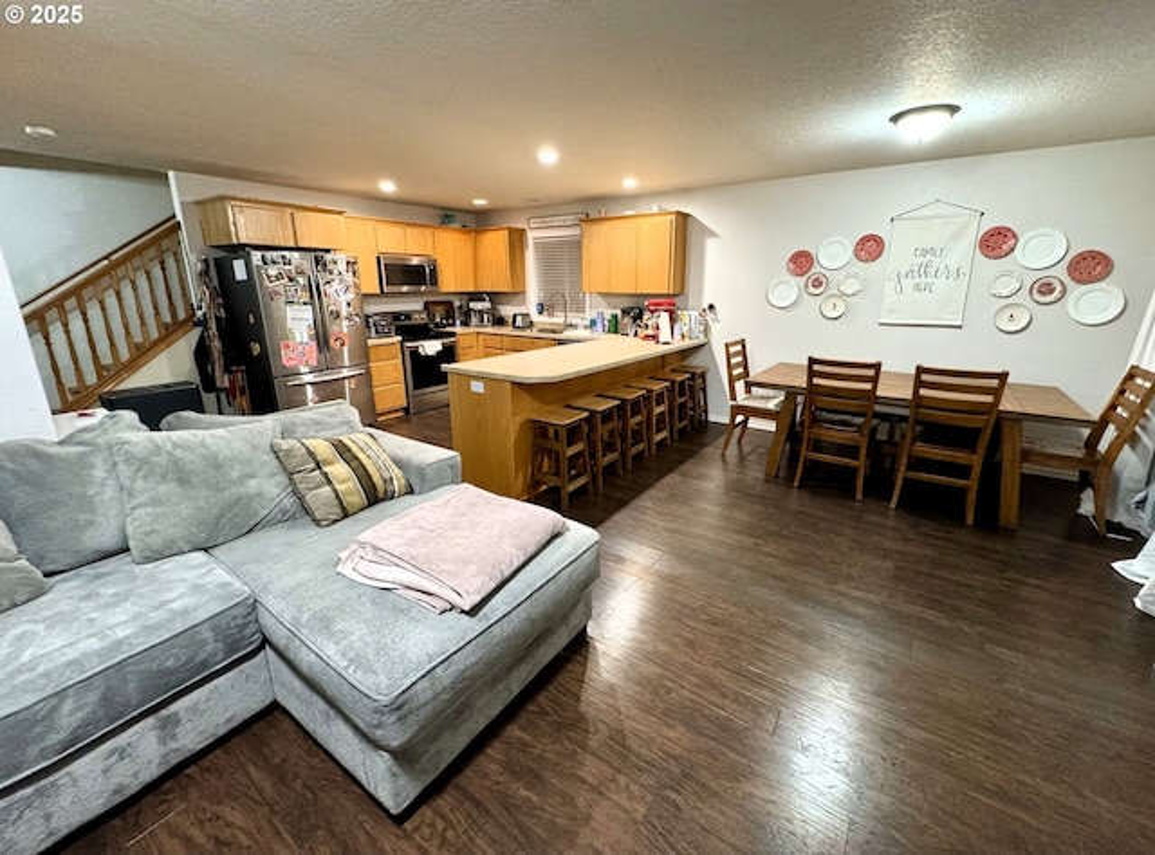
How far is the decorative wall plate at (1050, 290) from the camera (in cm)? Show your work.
Endpoints: (1029, 290), (1066, 290)
Real size: about 28.4 cm
Size in the image = 1066 - 1029 = 37 px
Focal length: about 490 px
Depth = focal length * real size / size in the image = 490 * 28.4 / 37 = 376.1 cm
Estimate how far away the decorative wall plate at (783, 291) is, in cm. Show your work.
Endpoints: (766, 293), (800, 293)
Real size: about 32.9 cm
Size in the image = 800 - 766 = 34 px
Depth = focal length * real size / size in the image = 490 * 32.9 / 34 = 474.1 cm
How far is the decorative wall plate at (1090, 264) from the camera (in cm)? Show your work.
Endpoints: (1066, 266), (1114, 266)
Real size: about 34.7 cm
Size in the image = 1114 - 1066 = 48 px
Depth = focal length * real size / size in the image = 490 * 34.7 / 48 = 354.2 cm
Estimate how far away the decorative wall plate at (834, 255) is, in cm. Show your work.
Endpoints: (816, 253), (852, 253)
Real size: about 32.7 cm
Size in the image = 852 - 816 = 36 px
Depth = focal length * real size / size in the image = 490 * 32.7 / 36 = 445.1 cm
